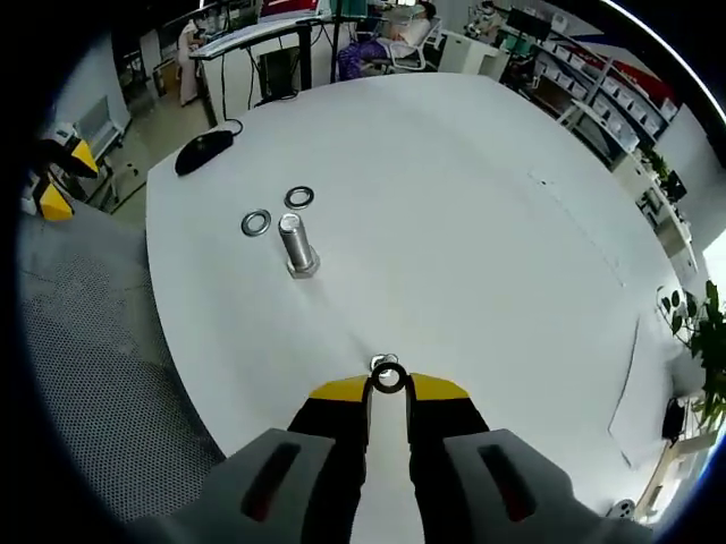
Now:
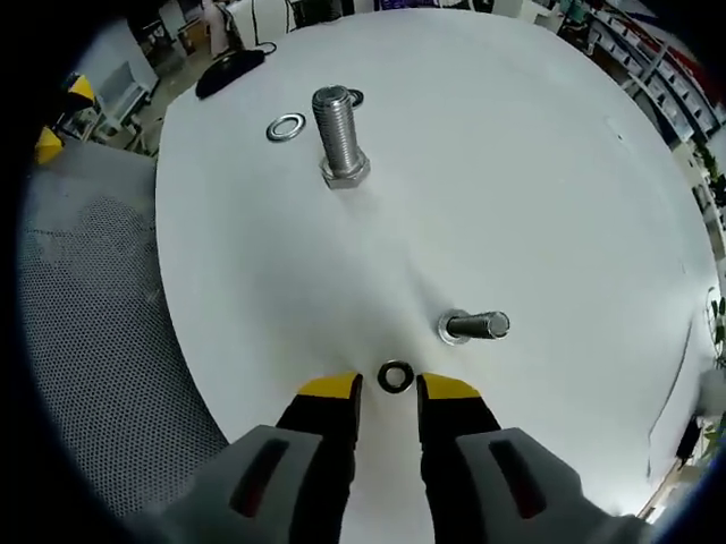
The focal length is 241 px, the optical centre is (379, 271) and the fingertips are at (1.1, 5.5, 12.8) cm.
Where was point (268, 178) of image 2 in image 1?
[243, 268]
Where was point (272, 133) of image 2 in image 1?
[246, 227]
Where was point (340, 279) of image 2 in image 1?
[304, 343]
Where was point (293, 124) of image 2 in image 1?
[262, 220]
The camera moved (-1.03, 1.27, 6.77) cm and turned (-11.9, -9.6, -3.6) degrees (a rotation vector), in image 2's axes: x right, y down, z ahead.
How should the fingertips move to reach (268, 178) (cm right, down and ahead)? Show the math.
Same point in image 1: (243, 268)
Lens distortion: too large to triangulate
Depth by eye: about 15.5 cm
Right of the camera: about -8.3 cm
Down from the camera: about -6.9 cm
From the fingertips = (right, down, depth) - fingertips = (-8.3, -6.9, 15.5) - (1.1, 5.5, 12.8) = (-9.4, -12.4, 2.7) cm
Is that point where the fingertips would close? no
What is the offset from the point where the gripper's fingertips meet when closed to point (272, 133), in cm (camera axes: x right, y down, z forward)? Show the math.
Same point in image 1: (246, 227)
Lens distortion: too large to triangulate
Depth by eye: about 16.7 cm
Right of the camera: about -9.2 cm
Down from the camera: about -12.0 cm
From the fingertips = (right, down, depth) - fingertips = (-9.2, -12.0, 16.7) - (1.1, 5.5, 12.8) = (-10.3, -17.5, 3.9) cm
Is that point where the fingertips would close? no
